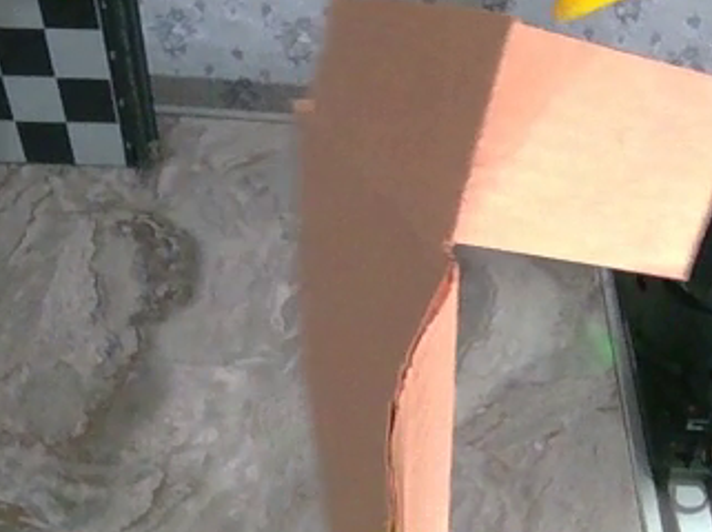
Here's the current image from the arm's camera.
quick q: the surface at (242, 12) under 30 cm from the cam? no
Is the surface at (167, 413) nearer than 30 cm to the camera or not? no
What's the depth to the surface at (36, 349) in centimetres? 56.3
